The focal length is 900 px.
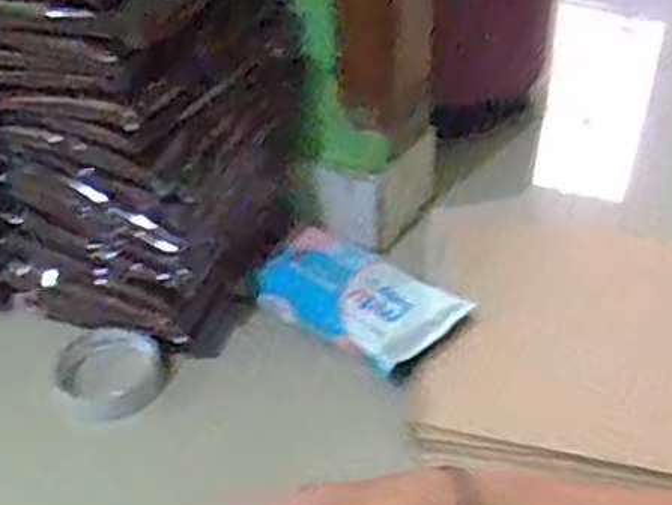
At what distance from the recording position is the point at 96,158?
68.4 centimetres

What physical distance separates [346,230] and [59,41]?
32.2 centimetres

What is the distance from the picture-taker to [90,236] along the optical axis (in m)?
0.724

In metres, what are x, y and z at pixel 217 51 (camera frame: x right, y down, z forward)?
(-0.097, -0.164, 0.753)

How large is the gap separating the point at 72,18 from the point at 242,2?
14.8cm

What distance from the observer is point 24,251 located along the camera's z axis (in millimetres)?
753

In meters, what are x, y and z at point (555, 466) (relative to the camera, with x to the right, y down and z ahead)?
(0.160, 0.156, 0.645)

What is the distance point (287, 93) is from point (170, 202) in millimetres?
155

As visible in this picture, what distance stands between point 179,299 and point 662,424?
414 millimetres

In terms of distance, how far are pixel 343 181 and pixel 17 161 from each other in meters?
0.279

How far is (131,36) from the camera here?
62.2 centimetres

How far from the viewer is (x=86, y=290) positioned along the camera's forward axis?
2.446 ft

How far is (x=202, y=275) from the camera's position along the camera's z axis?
2.337 ft

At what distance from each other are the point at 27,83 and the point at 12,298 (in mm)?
189

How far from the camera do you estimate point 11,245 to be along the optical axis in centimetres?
75.5

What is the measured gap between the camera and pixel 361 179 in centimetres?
82.0

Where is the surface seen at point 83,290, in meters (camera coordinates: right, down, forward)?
(-0.208, 0.032, 0.750)

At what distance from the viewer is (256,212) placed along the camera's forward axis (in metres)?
0.779
